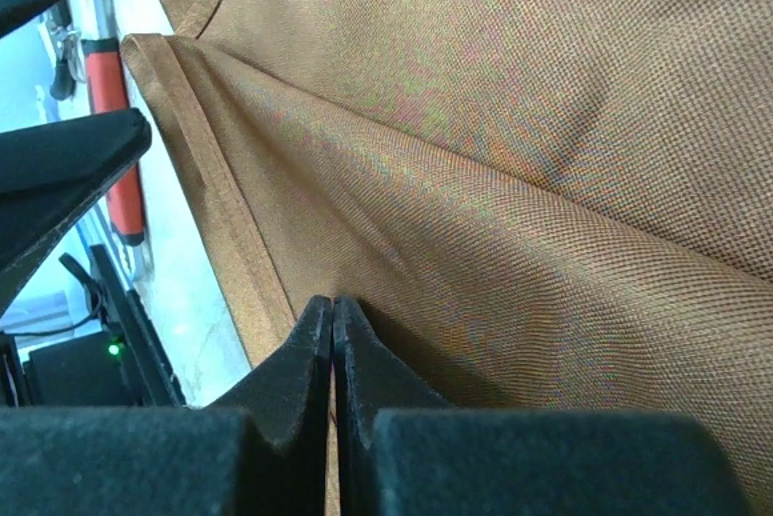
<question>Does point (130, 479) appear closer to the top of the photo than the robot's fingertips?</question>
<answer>no</answer>
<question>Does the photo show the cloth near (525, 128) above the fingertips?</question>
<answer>yes</answer>
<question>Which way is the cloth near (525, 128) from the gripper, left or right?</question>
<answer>right</answer>
